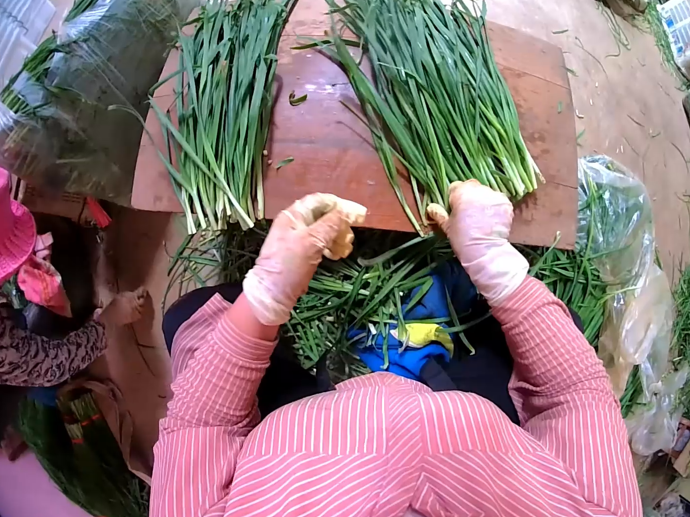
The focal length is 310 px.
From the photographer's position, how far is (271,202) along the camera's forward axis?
42.5cm

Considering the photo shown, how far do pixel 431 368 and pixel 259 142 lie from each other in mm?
426

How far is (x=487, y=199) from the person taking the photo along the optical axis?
322 mm

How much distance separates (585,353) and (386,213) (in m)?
0.32

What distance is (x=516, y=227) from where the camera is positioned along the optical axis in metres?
0.42

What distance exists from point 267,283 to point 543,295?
284mm

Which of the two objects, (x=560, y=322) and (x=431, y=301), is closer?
(x=560, y=322)

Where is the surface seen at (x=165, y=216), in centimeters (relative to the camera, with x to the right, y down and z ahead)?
(-52.9, -11.4, 78.1)

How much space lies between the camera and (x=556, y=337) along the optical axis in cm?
26.5

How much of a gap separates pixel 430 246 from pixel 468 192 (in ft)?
0.59

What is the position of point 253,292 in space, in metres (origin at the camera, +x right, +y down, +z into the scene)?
(-0.081, 0.029, 0.261)

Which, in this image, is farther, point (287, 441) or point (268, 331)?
point (268, 331)

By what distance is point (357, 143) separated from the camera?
419 mm

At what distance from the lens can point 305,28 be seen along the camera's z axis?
0.40 m

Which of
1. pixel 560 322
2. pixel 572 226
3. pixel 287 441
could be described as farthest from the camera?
pixel 572 226

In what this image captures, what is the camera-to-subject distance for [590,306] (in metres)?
0.56

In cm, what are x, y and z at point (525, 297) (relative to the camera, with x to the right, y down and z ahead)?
(19.3, 4.5, 29.1)

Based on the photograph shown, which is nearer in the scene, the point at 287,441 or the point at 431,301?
the point at 287,441

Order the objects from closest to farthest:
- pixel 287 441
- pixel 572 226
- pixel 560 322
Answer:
pixel 287 441 → pixel 560 322 → pixel 572 226

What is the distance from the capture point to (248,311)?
0.26m

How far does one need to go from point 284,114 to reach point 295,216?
218 millimetres

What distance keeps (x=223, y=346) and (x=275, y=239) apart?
0.369 ft

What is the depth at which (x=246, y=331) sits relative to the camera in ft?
0.87
